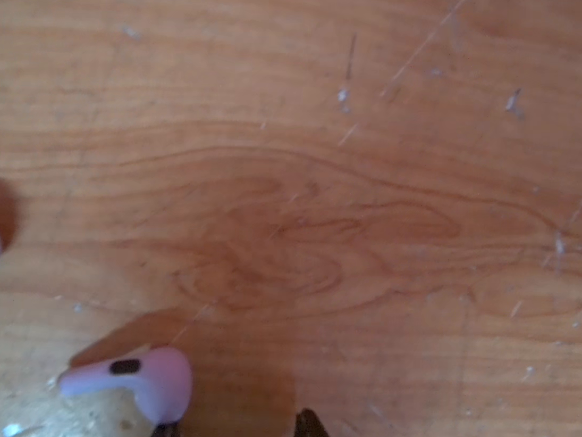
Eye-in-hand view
distance from camera to point <562, 376>? 125 mm.
From where the camera sits, does point <30, 280> lie nearer than point <410, 50>? Return a boolean. True
Tell me the distance from the camera to point <410, 32>. 106 mm.
whether point <117, 52> is farther from the viewer than point <470, 325>
Return a boolean. False
Tell me the distance from the camera to point <28, 404>. 84 mm.
What's the straight distance from point <30, 280> over to point <410, 50>? 117 mm.
